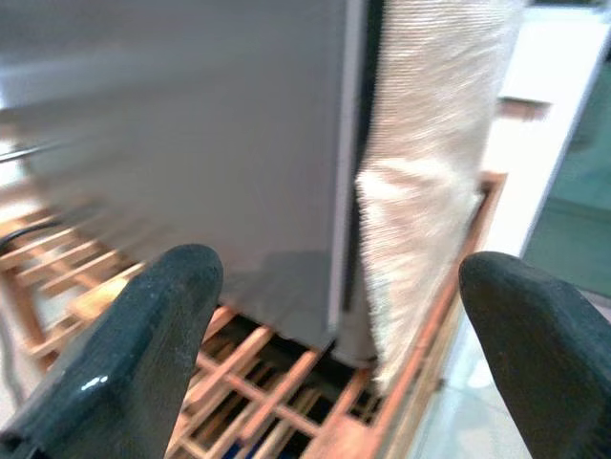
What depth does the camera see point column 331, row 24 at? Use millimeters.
about 185 millimeters

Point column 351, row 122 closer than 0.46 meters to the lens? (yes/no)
yes

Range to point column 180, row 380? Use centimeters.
about 7.8 centimeters

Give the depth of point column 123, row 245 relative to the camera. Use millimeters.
about 430 millimeters

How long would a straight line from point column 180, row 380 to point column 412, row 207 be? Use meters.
about 0.177 meters

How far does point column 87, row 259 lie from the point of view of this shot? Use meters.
about 0.452 meters

